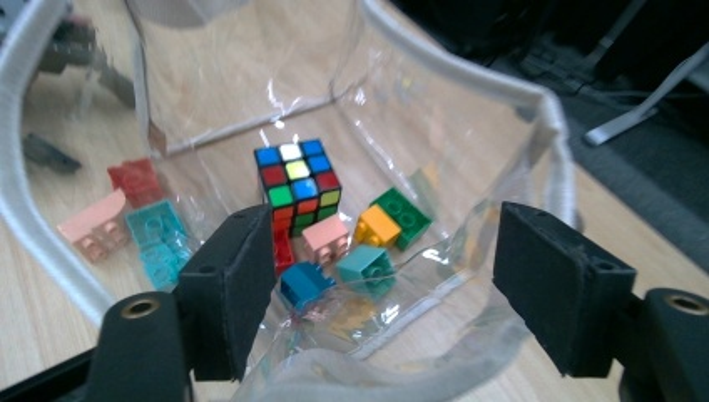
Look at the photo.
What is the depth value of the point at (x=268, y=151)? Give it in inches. 11.1 inches
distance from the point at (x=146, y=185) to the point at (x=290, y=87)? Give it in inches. 7.6 inches
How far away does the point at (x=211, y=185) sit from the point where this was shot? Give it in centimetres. 32.5 centimetres
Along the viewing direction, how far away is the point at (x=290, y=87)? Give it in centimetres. 41.4 centimetres
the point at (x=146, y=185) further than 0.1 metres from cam yes
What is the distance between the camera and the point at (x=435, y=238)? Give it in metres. 0.334 metres
